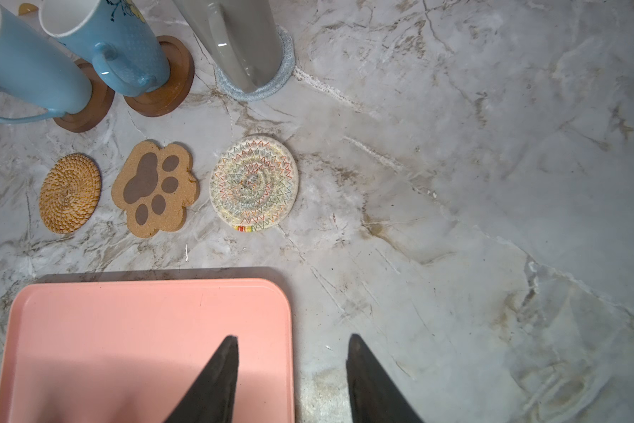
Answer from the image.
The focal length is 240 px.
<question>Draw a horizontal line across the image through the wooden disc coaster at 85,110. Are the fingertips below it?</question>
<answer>Yes.</answer>
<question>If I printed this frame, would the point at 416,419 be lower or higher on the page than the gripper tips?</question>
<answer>Lower.</answer>
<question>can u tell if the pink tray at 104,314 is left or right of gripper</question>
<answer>Left.</answer>
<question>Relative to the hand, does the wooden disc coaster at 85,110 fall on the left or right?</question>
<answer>Left.</answer>
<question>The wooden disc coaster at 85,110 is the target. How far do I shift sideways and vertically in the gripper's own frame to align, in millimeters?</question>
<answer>302 millimeters left, then 55 millimeters up.</answer>
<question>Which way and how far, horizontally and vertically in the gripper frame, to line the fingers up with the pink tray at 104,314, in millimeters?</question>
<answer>232 millimeters left, then 148 millimeters down.</answer>
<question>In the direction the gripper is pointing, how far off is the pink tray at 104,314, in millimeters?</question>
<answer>146 millimeters.</answer>
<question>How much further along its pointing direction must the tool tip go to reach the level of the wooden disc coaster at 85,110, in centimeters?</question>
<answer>30.5 centimeters.</answer>
